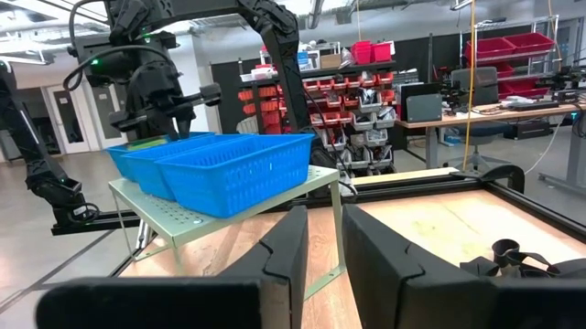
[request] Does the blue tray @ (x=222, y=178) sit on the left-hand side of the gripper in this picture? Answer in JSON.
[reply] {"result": true}
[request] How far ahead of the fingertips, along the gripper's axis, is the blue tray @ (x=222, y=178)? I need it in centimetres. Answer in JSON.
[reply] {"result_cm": 14.5}
